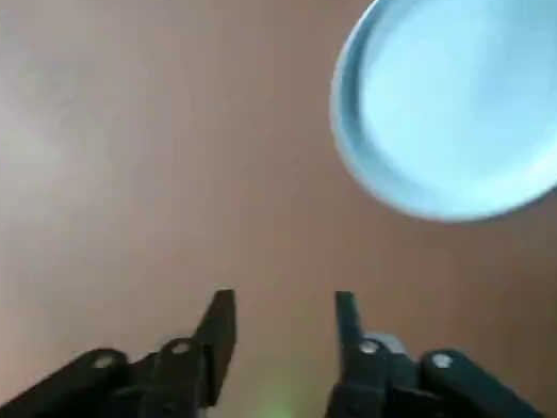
range to the pale plate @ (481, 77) (m) = 0.279
wrist-cam fingertip alignment to the pale plate (m; positive means right and down) = 0.125, -0.099
